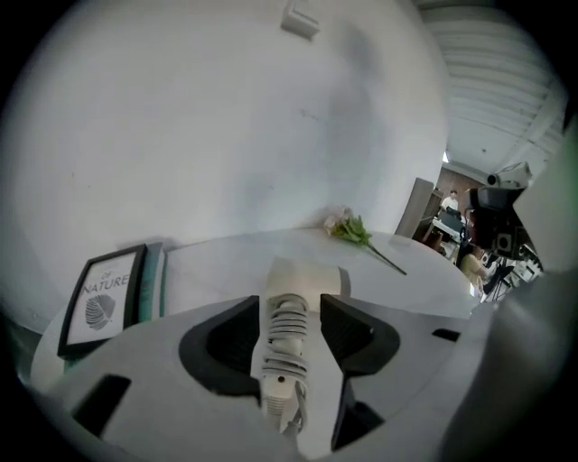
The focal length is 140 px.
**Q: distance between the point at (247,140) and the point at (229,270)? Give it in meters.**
About 0.280m apart.

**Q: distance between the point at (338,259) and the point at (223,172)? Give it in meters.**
About 0.342m apart.

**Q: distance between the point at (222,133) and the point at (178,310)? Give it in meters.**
About 0.338m apart.

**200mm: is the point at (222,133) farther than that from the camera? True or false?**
true

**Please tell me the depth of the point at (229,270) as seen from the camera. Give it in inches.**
9.7in.

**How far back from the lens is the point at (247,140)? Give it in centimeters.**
It's roughly 26.4cm from the lens.

